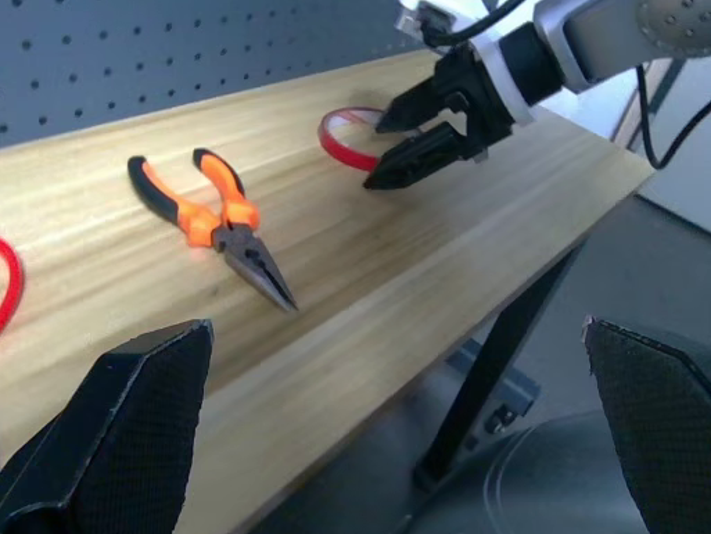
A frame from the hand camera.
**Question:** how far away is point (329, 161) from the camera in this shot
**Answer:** Maybe 419 mm.

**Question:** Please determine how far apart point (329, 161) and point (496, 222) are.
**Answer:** Around 133 mm.

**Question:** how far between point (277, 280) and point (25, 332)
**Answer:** Around 125 mm.

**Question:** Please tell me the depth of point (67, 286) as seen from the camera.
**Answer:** The depth is 284 mm.

